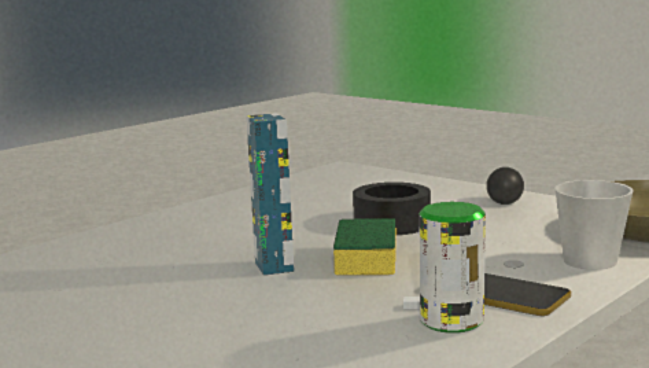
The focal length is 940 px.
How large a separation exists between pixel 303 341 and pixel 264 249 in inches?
8.31

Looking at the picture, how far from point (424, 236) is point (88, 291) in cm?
41.6

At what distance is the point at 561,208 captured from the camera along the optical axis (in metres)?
1.107

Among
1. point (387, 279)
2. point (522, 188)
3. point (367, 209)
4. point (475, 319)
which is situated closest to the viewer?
point (475, 319)

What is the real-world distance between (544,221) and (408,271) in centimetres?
28.0

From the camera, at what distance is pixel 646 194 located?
1311 mm

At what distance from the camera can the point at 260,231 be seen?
112.4 centimetres

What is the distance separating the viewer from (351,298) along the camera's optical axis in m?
1.046

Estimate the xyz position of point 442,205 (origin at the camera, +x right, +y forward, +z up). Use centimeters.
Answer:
(12.0, 95.3, -2.2)

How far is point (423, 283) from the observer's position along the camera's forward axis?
945 mm

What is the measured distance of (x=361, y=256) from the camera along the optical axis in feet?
3.648

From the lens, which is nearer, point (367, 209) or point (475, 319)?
point (475, 319)

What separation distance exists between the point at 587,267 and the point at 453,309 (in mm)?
258

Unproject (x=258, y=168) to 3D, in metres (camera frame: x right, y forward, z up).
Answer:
(-0.076, 1.101, 0.018)

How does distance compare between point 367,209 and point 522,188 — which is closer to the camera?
point 367,209

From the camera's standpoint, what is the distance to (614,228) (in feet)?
3.569

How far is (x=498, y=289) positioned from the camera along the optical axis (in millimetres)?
1033
